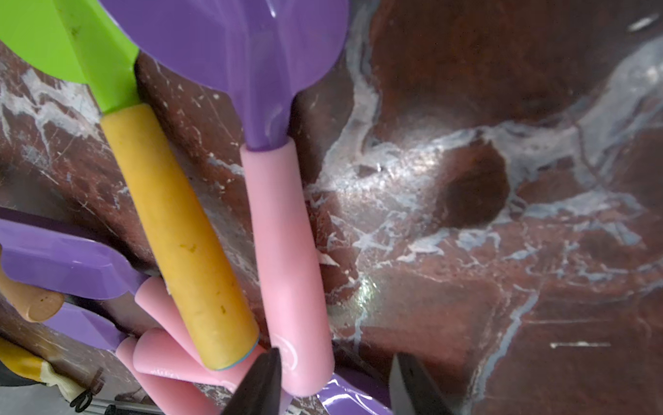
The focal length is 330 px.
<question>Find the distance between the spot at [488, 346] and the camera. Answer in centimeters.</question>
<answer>Looks like 13.9 cm.</answer>
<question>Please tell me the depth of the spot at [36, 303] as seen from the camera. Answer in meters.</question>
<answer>That's 0.214 m.</answer>
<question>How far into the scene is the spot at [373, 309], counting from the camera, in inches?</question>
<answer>Its depth is about 5.9 in.</answer>
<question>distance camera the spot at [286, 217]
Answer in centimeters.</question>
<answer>Close to 10.7 cm.</answer>
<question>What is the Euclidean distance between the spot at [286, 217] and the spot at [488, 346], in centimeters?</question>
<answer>Close to 9.9 cm.</answer>
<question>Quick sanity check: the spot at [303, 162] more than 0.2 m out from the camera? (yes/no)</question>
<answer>no</answer>
